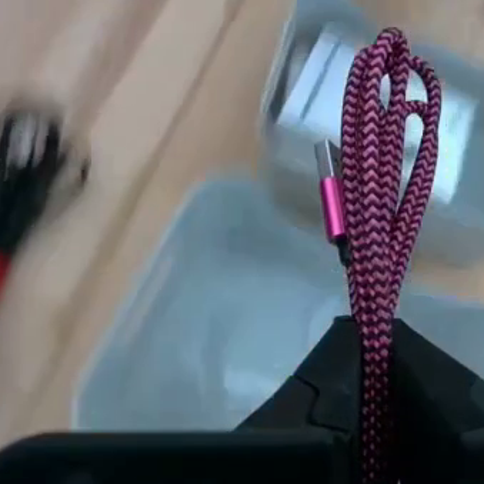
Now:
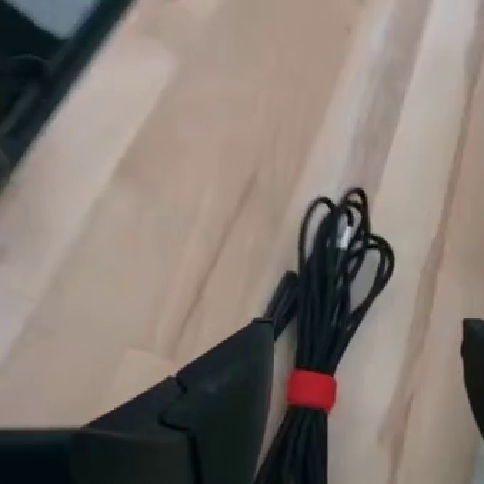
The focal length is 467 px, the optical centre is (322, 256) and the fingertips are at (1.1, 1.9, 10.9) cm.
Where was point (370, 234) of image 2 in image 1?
[58, 149]
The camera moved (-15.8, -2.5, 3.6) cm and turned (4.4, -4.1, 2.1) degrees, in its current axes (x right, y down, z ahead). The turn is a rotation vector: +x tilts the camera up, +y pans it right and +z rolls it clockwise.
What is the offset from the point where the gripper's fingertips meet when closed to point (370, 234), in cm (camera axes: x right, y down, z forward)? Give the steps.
Match in image 1: (58, 149)
Lens distortion: small
Corrected for the turn = (58, 149) rotated by (-4.4, 4.1, -2.1) degrees = (101, 198)
Disparity in x = 101 - 370 = -269 px
Pixels from centre = 101 - 322 = -221 px
Depth = (focal length * move right - pixels from centre * move ahead) / disparity = (467 * (-15.8) - (-221) * 3.6) / (-269) = (-7378.6 - (-795.6)) / (-269) = -6583 / (-269) = 24.5 cm
Right of the camera = (x - centre x) * depth / focal length = (370 - 322) * 24.5 / 467 = 2.5 cm
Down from the camera = (y - centre y) * depth / focal length = (234 - 256) * 24.5 / 467 = -1.2 cm
From the fingertips = (right, down, depth) - fingertips = (2.5, -1.2, 24.5) - (1.1, 1.9, 10.9) = (1.4, -3.1, 13.6) cm
Between the fingers? no
